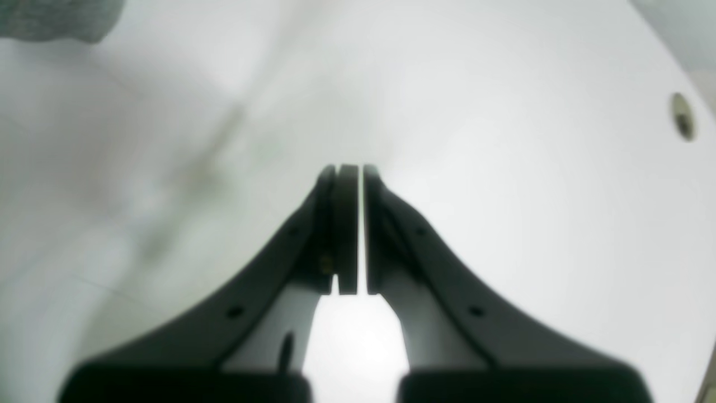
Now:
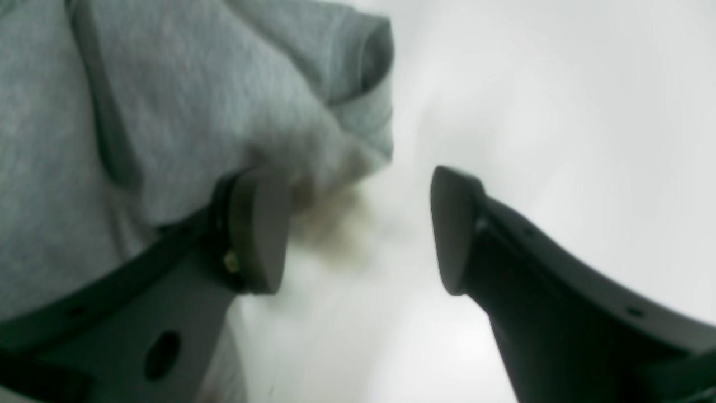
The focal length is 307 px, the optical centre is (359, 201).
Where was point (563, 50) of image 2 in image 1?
[521, 159]
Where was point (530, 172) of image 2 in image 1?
[487, 246]
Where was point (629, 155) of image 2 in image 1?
[548, 243]
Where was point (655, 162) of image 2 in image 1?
[562, 251]
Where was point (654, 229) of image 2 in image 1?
[554, 299]
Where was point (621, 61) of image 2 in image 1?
[554, 175]
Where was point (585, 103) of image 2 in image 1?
[528, 201]
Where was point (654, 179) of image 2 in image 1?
[559, 263]
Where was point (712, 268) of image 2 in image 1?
[582, 329]
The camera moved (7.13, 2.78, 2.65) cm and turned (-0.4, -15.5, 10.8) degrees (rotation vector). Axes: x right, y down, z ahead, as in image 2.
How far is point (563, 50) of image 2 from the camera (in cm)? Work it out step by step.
Match in image 1: (521, 159)
Lens distortion: small
Corrected for the turn = (521, 159) rotated by (0.4, 15.5, -10.8) degrees = (634, 103)
Disparity in x = 634 - 563 = 71 px
Pixels from centre = 634 - 359 = 275 px
Depth = (focal length * move right - pixels from centre * move ahead) / disparity = (307 * 7.13 - 275 * 2.65) / 71 = (2188.91 - 728.75) / 71 = 1460.16 / 71 = 20.6 cm
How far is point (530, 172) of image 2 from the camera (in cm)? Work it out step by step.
Match in image 1: (487, 246)
Lens distortion: small
Corrected for the turn = (487, 246) rotated by (0.4, 15.5, -10.8) degrees = (607, 214)
Disparity in x = 607 - 530 = 77 px
Pixels from centre = 607 - 359 = 248 px
Depth = (focal length * move right - pixels from centre * move ahead) / disparity = (307 * 7.13 - 248 * 2.65) / 77 = (2188.91 - 657.2) / 77 = 1531.71 / 77 = 19.9 cm
